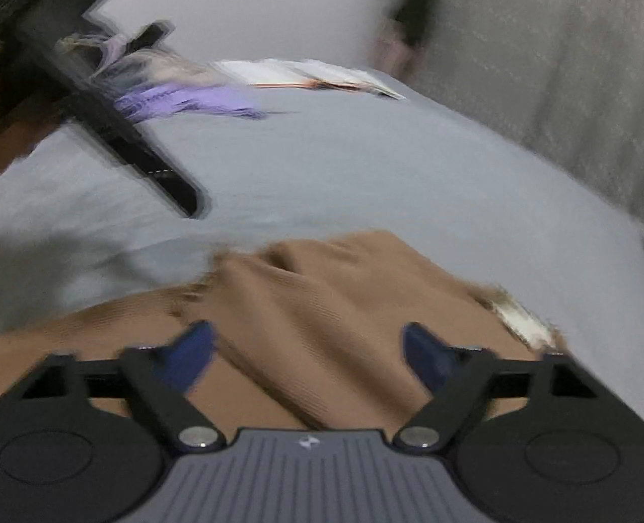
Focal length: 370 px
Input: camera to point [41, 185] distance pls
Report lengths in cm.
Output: 30.6 cm.
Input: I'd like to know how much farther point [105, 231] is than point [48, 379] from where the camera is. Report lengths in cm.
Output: 21.4 cm.
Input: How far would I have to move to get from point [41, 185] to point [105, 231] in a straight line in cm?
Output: 12.2 cm.
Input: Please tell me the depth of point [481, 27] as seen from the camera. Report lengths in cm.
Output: 198.0 cm.
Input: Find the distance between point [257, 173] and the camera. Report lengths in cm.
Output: 44.0 cm.
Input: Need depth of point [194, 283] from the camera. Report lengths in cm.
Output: 25.4 cm.
